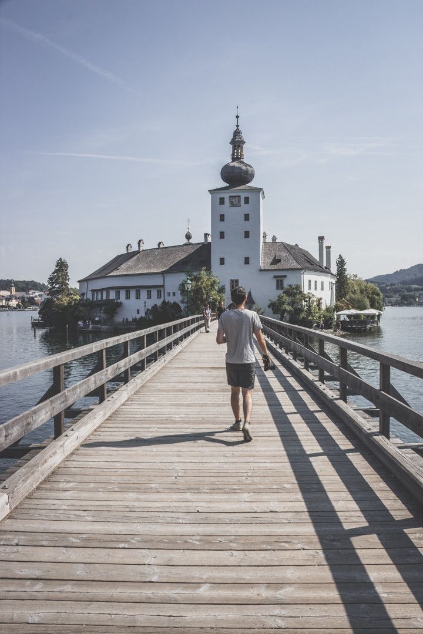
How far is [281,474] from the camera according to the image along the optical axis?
4.59m

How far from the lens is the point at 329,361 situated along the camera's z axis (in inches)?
307

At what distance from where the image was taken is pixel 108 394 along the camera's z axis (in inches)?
303

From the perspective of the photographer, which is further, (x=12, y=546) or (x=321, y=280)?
(x=321, y=280)

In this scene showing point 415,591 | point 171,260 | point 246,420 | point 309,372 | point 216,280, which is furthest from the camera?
point 171,260

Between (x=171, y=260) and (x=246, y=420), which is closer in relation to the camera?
(x=246, y=420)

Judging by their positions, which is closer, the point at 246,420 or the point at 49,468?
the point at 49,468

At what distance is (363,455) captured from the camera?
5.11 m

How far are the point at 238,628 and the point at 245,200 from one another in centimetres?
6336

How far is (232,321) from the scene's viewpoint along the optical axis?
583 centimetres

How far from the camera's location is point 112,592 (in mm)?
2703

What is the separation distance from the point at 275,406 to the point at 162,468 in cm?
339

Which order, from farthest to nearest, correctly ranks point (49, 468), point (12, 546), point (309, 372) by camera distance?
point (309, 372)
point (49, 468)
point (12, 546)

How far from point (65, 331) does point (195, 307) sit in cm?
2746

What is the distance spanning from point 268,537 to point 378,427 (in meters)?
2.67

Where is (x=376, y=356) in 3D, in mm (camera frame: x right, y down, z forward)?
(1726, 415, 5121)

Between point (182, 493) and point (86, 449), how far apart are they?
1.69 metres

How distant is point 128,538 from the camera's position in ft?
10.9

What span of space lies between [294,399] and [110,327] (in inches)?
2510

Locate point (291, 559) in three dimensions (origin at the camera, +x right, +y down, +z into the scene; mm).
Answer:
(498, 1509, 3037)

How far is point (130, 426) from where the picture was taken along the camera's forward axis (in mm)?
6465

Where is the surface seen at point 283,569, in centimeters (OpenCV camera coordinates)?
(43, 152, 294)

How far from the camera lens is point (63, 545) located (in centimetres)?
322
